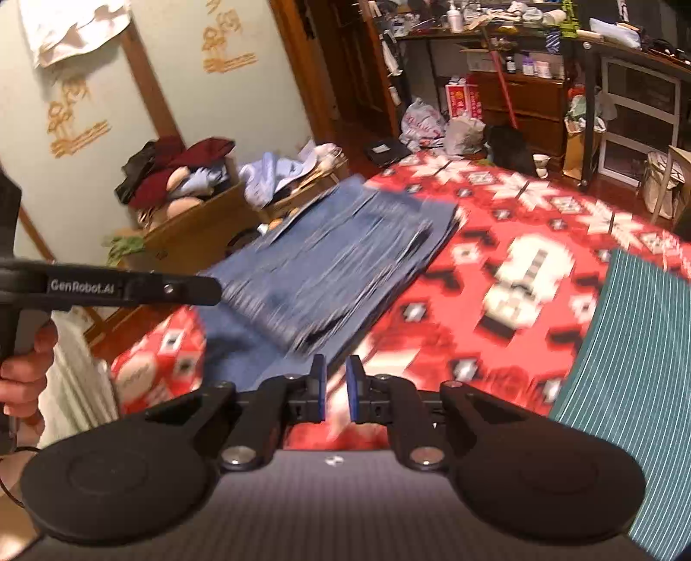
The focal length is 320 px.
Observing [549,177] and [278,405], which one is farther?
[549,177]

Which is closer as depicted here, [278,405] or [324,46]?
[278,405]

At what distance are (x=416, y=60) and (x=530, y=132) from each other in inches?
42.04

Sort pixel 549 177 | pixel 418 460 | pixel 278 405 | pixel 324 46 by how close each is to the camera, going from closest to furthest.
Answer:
pixel 418 460 → pixel 278 405 → pixel 549 177 → pixel 324 46

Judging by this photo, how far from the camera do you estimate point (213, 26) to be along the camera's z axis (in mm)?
1035

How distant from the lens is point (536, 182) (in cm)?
37.1

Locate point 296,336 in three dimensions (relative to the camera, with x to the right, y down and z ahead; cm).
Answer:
(-2.6, 3.7, 22.8)

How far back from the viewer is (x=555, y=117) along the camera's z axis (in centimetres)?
110.1

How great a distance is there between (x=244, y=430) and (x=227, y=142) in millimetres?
1227

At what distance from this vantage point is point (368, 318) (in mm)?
237

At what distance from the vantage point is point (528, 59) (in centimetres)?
106.1

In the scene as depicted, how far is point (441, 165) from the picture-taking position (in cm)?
46.1

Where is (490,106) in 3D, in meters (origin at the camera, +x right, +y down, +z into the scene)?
(0.832, -0.940, 1.357)

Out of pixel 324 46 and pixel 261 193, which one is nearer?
pixel 261 193

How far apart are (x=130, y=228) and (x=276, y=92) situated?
942mm

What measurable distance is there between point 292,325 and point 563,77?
1.679 m

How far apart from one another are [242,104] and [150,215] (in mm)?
723

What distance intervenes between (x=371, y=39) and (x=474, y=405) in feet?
6.635

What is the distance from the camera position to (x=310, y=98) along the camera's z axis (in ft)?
4.792

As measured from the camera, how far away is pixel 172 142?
1074 millimetres

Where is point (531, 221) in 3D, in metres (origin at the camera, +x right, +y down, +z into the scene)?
(0.231, -0.073, 0.316)

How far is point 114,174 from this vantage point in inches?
41.27

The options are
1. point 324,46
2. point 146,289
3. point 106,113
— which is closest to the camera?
point 146,289
